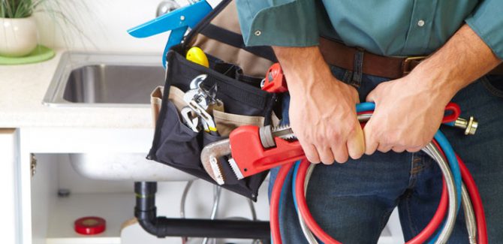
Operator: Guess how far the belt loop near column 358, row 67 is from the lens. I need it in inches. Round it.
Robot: 61 in
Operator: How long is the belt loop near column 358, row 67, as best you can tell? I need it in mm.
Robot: 56 mm
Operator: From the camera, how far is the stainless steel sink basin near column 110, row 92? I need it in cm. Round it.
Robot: 236 cm
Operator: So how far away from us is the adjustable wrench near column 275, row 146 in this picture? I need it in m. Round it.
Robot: 1.56 m
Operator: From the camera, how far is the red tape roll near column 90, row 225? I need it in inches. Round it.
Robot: 88 in
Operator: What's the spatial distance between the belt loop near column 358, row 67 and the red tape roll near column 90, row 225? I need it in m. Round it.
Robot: 0.89 m
